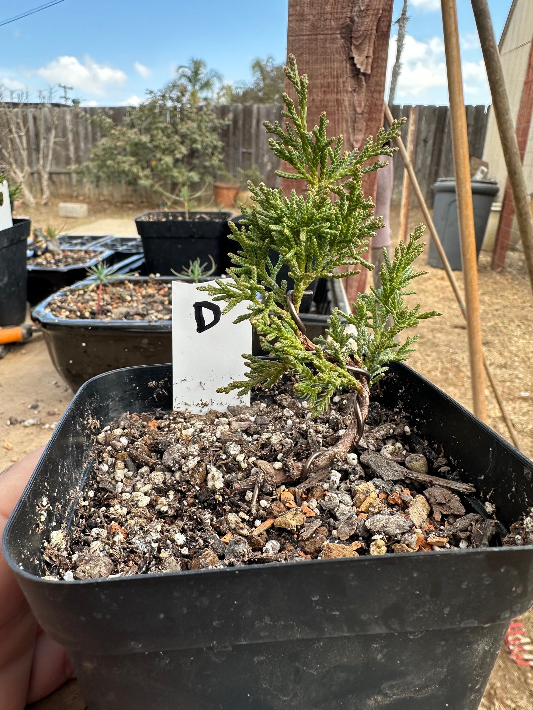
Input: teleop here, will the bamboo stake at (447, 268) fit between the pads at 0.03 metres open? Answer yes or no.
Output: yes
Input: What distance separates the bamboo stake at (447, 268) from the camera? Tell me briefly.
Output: Roughly 1.82 metres from the viewpoint.
